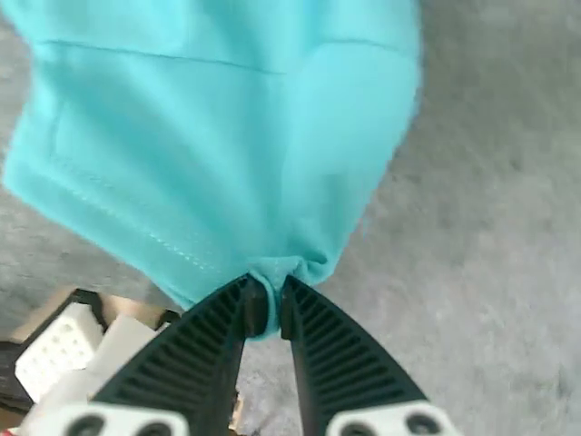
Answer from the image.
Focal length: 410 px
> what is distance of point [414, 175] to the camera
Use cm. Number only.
21.8
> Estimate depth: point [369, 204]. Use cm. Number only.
22.4
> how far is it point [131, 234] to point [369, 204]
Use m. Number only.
0.122
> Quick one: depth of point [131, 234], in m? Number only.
0.179
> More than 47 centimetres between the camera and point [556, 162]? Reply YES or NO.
NO
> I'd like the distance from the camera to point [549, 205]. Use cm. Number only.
22.7
